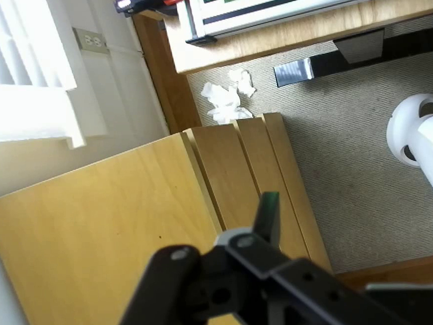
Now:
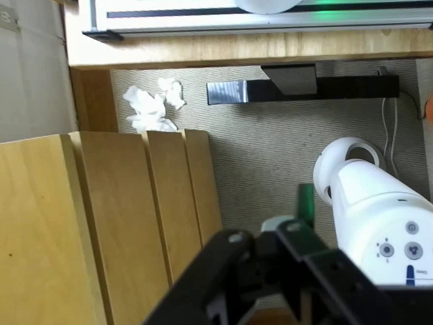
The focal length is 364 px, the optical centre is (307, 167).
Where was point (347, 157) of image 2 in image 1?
[420, 114]
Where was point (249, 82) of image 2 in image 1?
[312, 58]
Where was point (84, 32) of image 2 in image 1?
[187, 41]
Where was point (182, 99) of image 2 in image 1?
[252, 86]
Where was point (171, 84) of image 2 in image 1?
[240, 74]
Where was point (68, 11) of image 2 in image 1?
[168, 26]
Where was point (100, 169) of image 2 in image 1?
[211, 158]
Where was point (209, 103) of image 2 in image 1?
[278, 85]
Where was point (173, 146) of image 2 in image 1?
[257, 130]
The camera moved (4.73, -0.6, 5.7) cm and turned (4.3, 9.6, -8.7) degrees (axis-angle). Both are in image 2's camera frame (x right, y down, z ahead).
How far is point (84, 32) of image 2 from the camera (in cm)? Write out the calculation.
Match in image 1: (187, 41)
Lens distortion: small
Without the rotation = (187, 41) rotated by (-4.3, -9.6, 8.7) degrees = (139, 41)
Parallax in x = 139 - 84 = 55 px
Pixels from centre = 139 - 307 = -168 px
Depth = (focal length * move right - pixels from centre * move ahead) / parallax = (364 * 4.73 - (-168) * 5.7) / 55 = (1721.72 - (-957.6)) / 55 = 2679.32 / 55 = 48.7 cm
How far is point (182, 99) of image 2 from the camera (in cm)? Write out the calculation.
Match in image 1: (252, 86)
Lens distortion: small
Without the rotation = (252, 86) rotated by (-4.3, -9.6, 8.7) degrees = (200, 100)
Parallax in x = 200 - 182 = 18 px
Pixels from centre = 200 - 307 = -107 px
Depth = (focal length * move right - pixels from centre * move ahead) / parallax = (364 * 4.73 - (-107) * 5.7) / 18 = (1721.72 - (-609.9)) / 18 = 2331.62 / 18 = 129.5 cm
